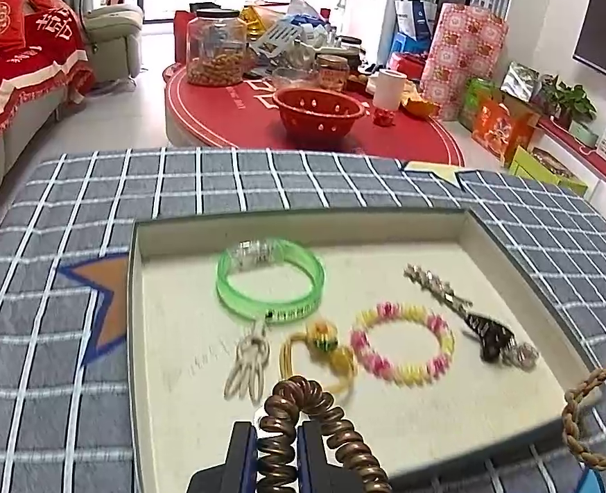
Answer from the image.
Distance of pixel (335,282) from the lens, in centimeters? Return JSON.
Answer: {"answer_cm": 31.4}
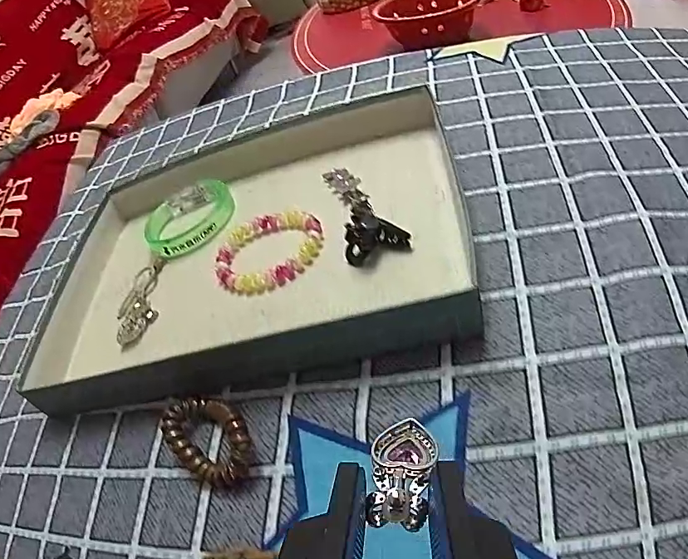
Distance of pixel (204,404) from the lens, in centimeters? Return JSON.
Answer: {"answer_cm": 25.3}
